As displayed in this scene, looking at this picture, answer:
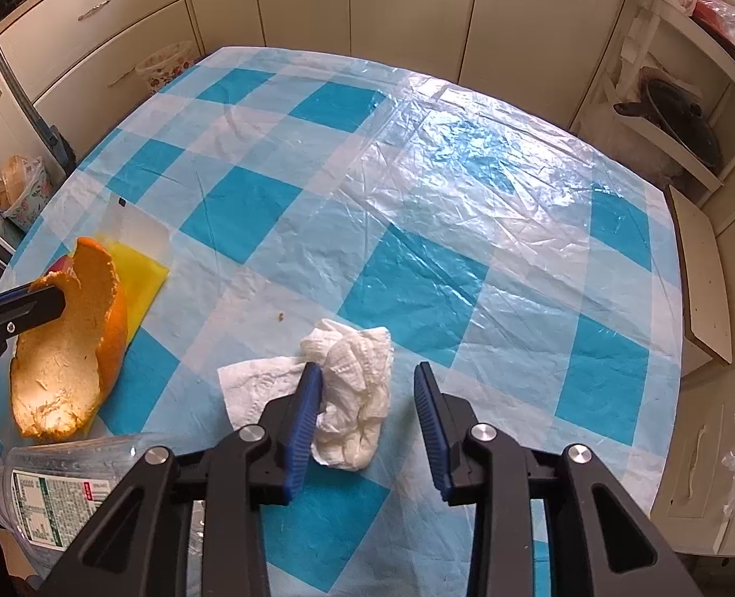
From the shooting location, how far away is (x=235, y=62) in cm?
24.6

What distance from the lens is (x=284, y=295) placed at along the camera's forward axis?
0.477 feet

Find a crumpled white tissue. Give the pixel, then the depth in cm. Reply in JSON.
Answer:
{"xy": [353, 389], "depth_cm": 11.0}

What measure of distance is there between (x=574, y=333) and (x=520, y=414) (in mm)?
52

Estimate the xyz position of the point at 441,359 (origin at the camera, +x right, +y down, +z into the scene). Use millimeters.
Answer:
(31, 26, 134)

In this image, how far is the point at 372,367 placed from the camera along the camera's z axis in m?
0.114

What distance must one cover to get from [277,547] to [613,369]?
0.584ft

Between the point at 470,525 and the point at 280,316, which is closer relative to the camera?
the point at 470,525

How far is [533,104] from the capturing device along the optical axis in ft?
2.370

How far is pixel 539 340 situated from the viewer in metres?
0.136

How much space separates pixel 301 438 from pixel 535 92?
997 millimetres

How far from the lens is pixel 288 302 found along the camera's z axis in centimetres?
14.4

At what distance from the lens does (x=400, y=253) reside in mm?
155

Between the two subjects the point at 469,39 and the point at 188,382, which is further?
the point at 469,39

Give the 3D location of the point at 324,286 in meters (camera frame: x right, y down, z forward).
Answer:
(-0.020, -0.005, 0.148)

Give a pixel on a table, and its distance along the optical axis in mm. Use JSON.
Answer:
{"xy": [473, 216], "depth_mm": 165}

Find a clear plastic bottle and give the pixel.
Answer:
[53,489]

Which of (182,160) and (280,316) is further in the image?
(182,160)

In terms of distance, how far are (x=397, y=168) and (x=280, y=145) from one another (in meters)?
0.078

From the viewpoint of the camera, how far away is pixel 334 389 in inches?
4.42
